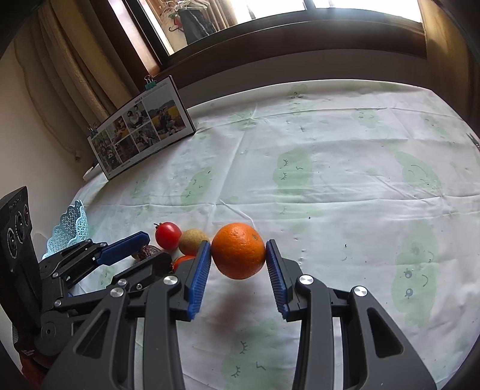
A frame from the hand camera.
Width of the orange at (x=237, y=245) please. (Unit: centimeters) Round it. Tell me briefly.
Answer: The real width of the orange at (x=237, y=245) is roughly 3 centimetres.
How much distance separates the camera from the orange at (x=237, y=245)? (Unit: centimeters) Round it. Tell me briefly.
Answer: From the viewpoint of this photo, the orange at (x=237, y=245) is 11 centimetres away.
